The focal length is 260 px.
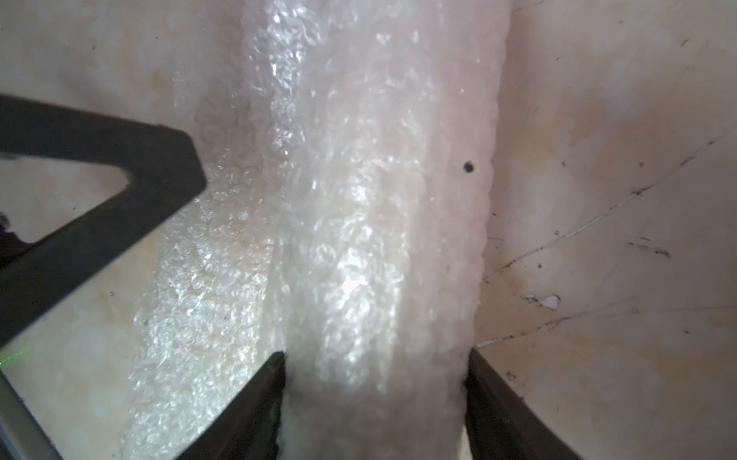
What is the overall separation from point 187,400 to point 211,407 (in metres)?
0.015

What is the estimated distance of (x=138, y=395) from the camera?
146 millimetres

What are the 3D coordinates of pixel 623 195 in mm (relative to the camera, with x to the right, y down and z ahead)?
(108, -12, 110)

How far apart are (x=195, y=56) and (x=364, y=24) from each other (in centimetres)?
14.3

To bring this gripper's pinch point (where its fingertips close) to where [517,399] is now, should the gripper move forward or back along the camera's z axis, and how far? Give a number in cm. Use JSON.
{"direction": "back", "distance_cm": 2.5}

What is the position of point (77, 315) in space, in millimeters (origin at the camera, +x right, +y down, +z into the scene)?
(-179, 51, 158)

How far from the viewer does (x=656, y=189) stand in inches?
4.25

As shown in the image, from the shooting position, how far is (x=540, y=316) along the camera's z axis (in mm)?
114

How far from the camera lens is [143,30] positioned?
16.2 centimetres

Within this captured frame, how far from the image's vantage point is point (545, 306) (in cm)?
11.4

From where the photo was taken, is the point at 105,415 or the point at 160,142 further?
the point at 105,415

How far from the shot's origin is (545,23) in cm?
11.9

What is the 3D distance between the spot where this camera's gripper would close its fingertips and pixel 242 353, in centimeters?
8.0

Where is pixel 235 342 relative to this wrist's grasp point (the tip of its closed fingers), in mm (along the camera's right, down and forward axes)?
(-72, 7, 42)

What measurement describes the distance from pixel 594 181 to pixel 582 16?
0.071 m

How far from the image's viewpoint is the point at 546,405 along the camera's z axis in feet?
0.365

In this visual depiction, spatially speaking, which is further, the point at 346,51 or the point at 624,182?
the point at 624,182

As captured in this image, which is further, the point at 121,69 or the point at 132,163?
the point at 121,69

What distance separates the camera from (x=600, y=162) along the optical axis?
11.2cm

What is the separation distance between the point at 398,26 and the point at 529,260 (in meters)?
0.103

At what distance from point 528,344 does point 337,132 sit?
116 mm

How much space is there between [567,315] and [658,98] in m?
0.095

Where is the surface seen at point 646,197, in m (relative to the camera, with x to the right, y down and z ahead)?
(0.117, -0.011, 0.109)

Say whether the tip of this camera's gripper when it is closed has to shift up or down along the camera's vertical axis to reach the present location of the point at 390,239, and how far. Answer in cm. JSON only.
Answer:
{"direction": "up", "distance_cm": 4.8}

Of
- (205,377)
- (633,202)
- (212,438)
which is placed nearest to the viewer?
(212,438)

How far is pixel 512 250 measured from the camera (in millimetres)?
117

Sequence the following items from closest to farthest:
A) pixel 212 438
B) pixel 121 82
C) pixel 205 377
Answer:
1. pixel 212 438
2. pixel 205 377
3. pixel 121 82
